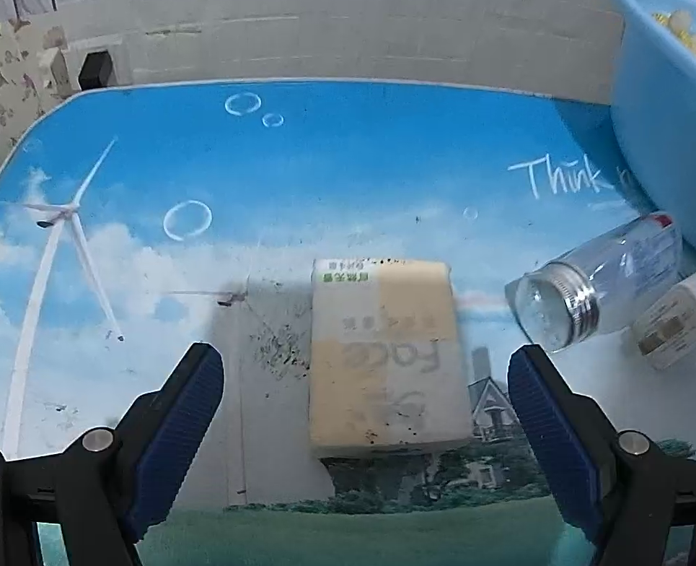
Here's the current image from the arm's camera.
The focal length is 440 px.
Q: nearer the camera? the surface at column 617, row 508 or the surface at column 627, row 227
A: The surface at column 617, row 508.
Q: Is the surface at column 438, row 373 nearer to the point the photo was taken from than the surface at column 593, row 71? Answer yes or no.
A: Yes.
Q: Need depth of the surface at column 631, row 214 from the camera.
A: About 203 millimetres.
Q: The surface at column 631, row 214 and the surface at column 125, row 266: distance?
A: About 248 millimetres.
Q: In this picture, how far from the camera is the surface at column 125, row 266?
A: About 162 millimetres.
Q: Find the distance between the surface at column 199, row 95 and the camera.
A: About 220 millimetres.
